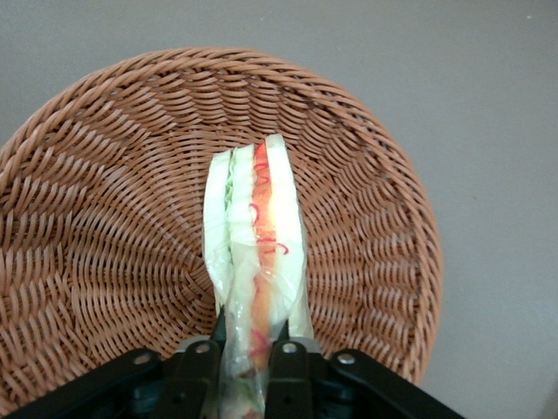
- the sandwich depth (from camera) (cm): 15.2
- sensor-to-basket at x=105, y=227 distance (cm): 24.0
